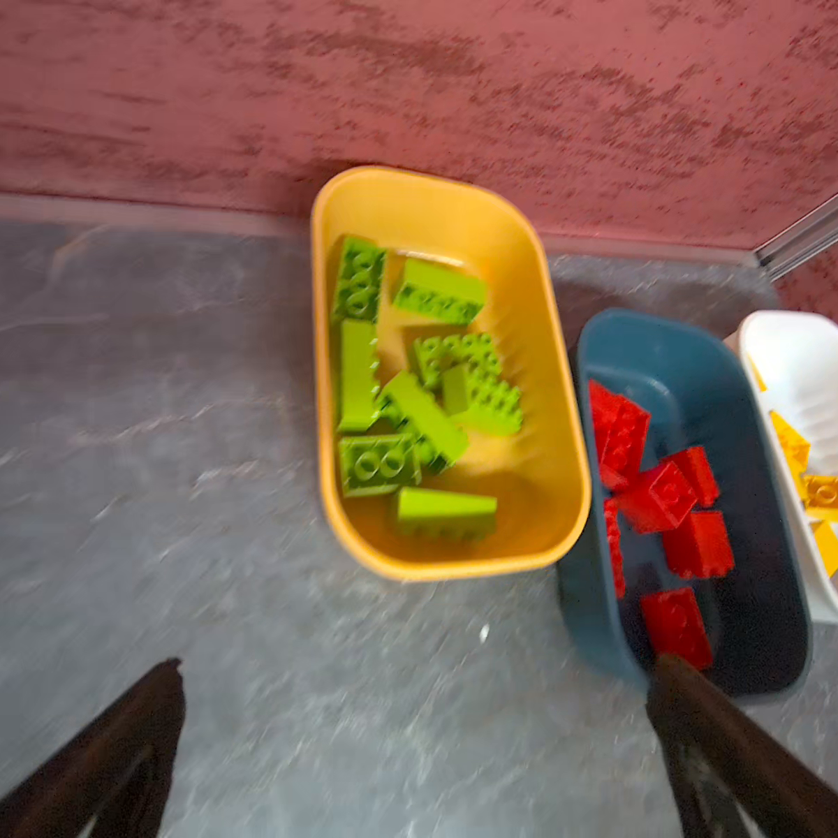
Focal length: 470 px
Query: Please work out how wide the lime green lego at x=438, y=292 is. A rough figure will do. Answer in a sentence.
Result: The lime green lego at x=438, y=292 measures 4 centimeters across.
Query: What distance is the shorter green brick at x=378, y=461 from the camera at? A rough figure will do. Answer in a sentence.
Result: From the look of it, the shorter green brick at x=378, y=461 is 29 centimeters from the camera.
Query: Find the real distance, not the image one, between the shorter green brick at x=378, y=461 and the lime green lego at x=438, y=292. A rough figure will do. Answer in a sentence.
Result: A string stretched from the shorter green brick at x=378, y=461 to the lime green lego at x=438, y=292 would measure 12 centimeters.
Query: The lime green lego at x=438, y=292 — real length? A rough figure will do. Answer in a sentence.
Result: End to end, the lime green lego at x=438, y=292 spans about 6 centimeters.
